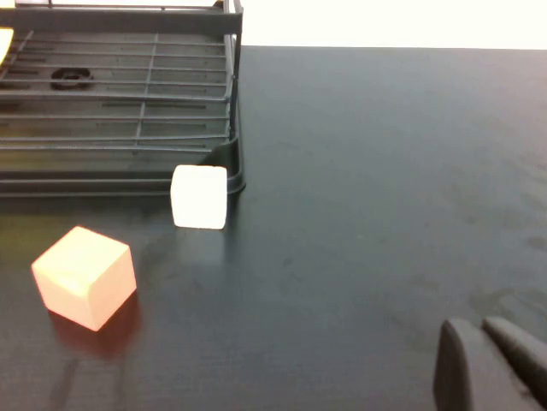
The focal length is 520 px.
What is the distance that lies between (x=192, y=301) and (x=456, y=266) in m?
0.18

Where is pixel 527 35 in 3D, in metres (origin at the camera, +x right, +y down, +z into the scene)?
(0.350, -0.248, 0.715)

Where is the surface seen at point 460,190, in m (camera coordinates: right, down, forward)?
(0.157, -0.022, 0.434)

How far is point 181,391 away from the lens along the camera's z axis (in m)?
0.27

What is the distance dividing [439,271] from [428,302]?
1.28 inches

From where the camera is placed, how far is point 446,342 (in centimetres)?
11.1

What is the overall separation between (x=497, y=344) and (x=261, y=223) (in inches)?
11.12

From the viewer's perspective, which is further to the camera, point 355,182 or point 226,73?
point 226,73

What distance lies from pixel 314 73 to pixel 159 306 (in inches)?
14.07

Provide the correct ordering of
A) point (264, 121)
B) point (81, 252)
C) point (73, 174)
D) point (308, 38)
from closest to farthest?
point (81, 252)
point (73, 174)
point (264, 121)
point (308, 38)

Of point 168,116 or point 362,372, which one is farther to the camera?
point 168,116

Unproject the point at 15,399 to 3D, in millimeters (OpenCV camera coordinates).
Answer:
(-128, 91, 261)

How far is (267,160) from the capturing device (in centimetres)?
44.0

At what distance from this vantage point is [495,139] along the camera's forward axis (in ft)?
1.66

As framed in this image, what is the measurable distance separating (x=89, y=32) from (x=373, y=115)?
0.29 metres

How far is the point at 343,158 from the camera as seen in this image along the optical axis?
0.45m

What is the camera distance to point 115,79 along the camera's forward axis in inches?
19.91

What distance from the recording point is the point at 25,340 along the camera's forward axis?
11.30 inches

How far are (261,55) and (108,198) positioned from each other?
0.29 metres

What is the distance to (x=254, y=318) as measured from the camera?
1.024 ft

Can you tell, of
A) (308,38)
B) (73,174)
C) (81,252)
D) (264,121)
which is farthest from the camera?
(308,38)

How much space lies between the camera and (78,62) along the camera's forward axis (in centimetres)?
53.2

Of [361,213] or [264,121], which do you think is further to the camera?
[264,121]
